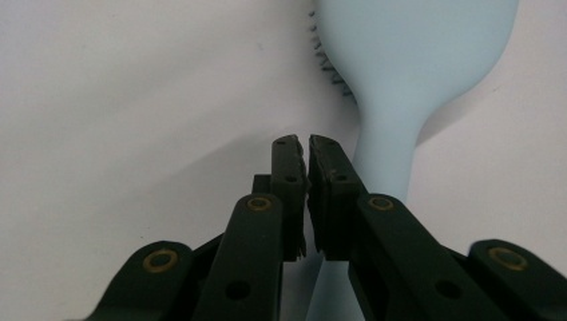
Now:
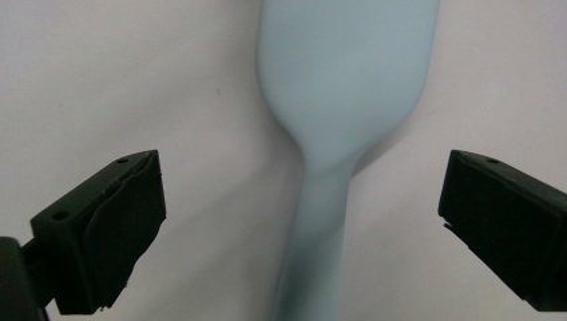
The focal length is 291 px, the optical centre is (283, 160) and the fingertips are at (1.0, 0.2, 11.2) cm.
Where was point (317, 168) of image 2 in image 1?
[383, 119]
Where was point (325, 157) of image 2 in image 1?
[394, 108]
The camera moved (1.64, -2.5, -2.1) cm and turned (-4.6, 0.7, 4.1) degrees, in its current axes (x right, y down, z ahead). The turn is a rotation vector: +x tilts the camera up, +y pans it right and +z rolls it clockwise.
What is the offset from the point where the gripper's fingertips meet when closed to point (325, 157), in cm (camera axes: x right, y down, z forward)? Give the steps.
Same point in image 1: (394, 108)
Lens distortion: small
With the camera's turn undone = (394, 108) rotated by (4.6, -0.7, -4.1) degrees = (387, 76)
Disparity in y = 76 - 157 = -81 px
Pixels from centre = 76 - 160 = -84 px
Depth = (focal length × move down - pixels from centre × move ahead) / disparity = (291 × (-2.5) - (-84) × (-2.1)) / (-81) = (-727.5 - 176.4) / (-81) = -903.9 / (-81) = 11.2 cm
Right of the camera = (x - centre x) × depth / focal length = (325 - 283) × 11.2 / 291 = 1.6 cm
Down from the camera = (y - centre y) × depth / focal length = (157 - 160) × 11.2 / 291 = -0.1 cm
Offset = (right, down, depth) - fingertips = (1.6, -0.1, 11.2) - (1.0, 0.2, 11.2) = (0.6, -0.3, 0.0) cm
Between the fingers? yes
